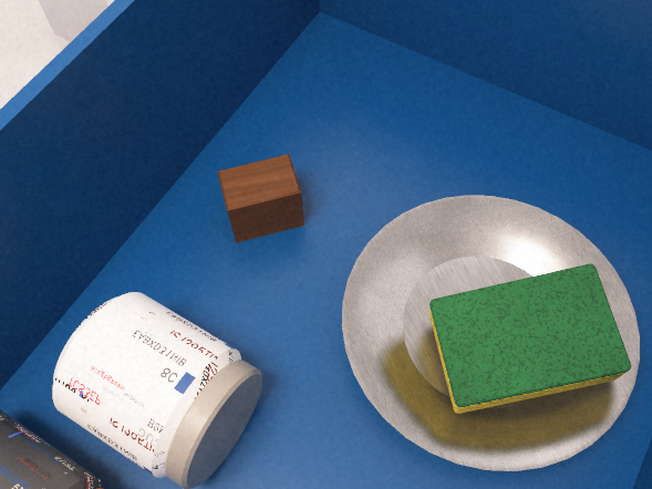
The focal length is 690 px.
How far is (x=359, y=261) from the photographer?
0.48m

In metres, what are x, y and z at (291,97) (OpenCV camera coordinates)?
(-0.029, -0.123, 0.574)

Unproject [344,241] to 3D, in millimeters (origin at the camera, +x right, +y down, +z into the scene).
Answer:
(14, -2, 508)

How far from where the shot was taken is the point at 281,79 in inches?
23.00

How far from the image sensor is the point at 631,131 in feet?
1.76

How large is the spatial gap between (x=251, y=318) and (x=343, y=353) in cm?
6.9

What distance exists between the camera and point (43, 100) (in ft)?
1.21

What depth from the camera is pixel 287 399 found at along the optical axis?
452 mm

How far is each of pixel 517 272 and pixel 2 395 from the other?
1.189 ft

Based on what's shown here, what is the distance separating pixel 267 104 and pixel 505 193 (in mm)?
207

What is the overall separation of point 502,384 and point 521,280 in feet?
0.21

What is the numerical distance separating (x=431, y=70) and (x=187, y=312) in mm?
291

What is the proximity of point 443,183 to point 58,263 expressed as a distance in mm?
286

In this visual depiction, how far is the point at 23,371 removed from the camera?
464mm

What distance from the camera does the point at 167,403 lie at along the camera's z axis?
367 mm

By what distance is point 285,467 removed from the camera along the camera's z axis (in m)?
0.43

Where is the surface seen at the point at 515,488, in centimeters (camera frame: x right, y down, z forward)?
(11.6, 15.0, 42.3)

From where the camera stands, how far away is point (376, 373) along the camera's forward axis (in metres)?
0.44
